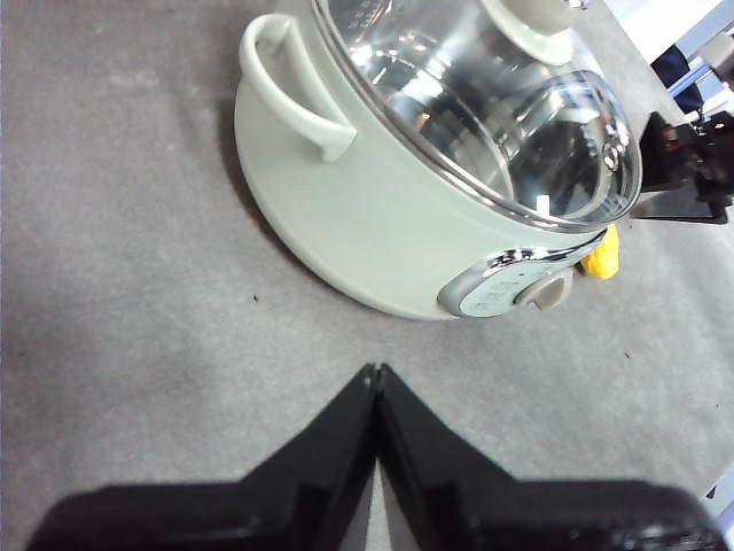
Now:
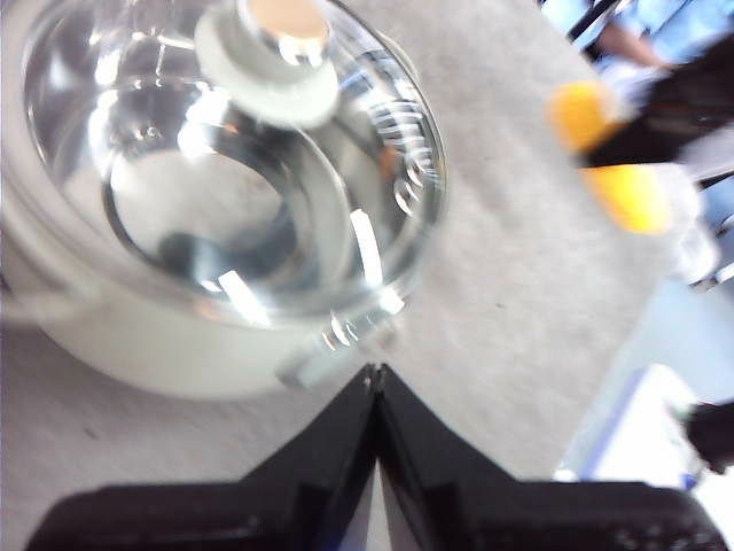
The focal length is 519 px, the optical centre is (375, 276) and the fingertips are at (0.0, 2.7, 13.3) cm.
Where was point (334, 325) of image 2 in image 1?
[518, 245]
